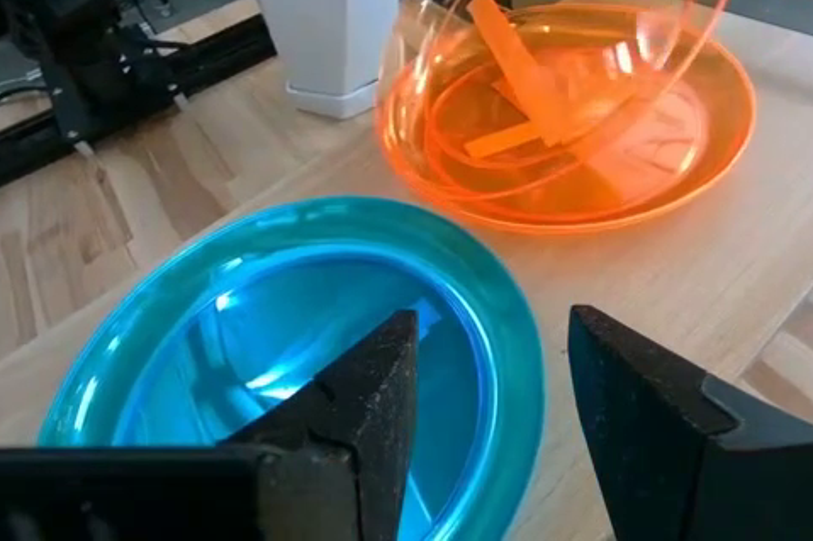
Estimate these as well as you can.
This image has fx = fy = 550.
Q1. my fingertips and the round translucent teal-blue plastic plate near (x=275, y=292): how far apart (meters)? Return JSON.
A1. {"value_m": 0.122}

